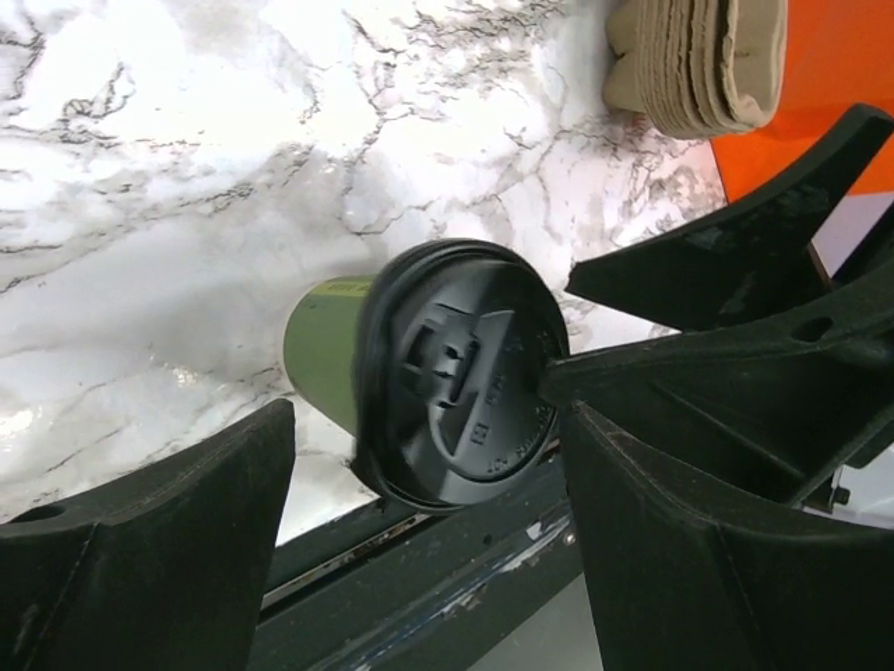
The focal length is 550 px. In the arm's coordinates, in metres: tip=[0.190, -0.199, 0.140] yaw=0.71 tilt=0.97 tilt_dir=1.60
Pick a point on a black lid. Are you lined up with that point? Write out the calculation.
Black lid: at (461, 329)
Spot straight below the gripper: (393, 399)
Offset right in the picture ≈ 0.023 m
Offset up in the picture ≈ 0.019 m
Picture right, in the arm's axes = (cos(yaw), sin(yaw)) = (cos(0.71), sin(0.71)) = (0.758, 0.652)
Picture up, in the arm's axes = (-sin(yaw), cos(yaw)) = (-0.652, 0.758)
Move = offset right * picture right + offset up * picture up = 0.023 * (0.758, 0.652) + 0.019 * (-0.652, 0.758) = (0.005, 0.029) m
Target = tip + move = (0.190, -0.199) + (0.005, 0.029) = (0.195, -0.170) m
Distance to move = sqrt(0.005^2 + 0.029^2) = 0.029 m
Lined up (within 0.02 m)? 0.029 >= 0.02, so no
